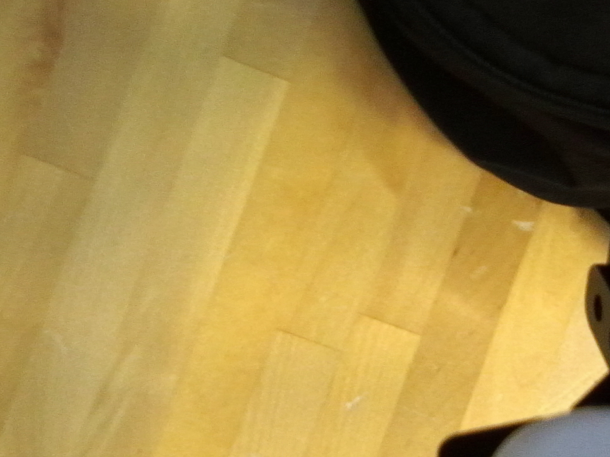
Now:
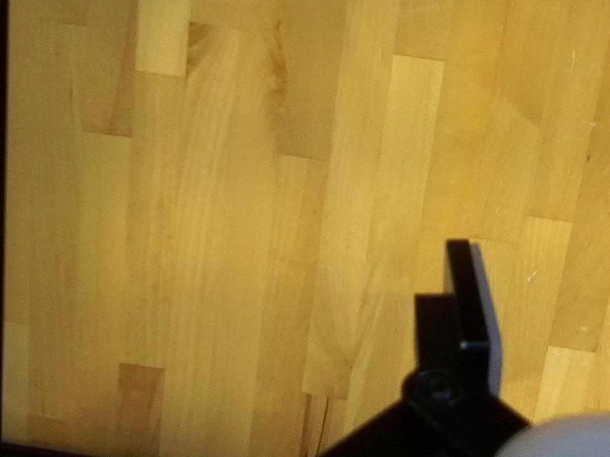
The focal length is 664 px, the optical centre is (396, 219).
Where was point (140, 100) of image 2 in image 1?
out of view
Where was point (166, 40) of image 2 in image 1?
out of view
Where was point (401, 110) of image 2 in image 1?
[216, 132]
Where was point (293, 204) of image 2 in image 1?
[24, 232]
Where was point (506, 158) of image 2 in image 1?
[348, 229]
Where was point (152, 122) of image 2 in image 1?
out of view
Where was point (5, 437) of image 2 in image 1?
out of view
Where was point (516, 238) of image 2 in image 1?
[341, 344]
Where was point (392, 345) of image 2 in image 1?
out of view
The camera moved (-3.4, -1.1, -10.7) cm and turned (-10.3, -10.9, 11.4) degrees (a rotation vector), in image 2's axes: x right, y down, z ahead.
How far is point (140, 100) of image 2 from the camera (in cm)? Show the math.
Same point in image 1: out of view, so can't triangulate
Depth ~ 37.6 cm
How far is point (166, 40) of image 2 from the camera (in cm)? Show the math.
Same point in image 1: out of view, so can't triangulate
Depth ~ 36.8 cm
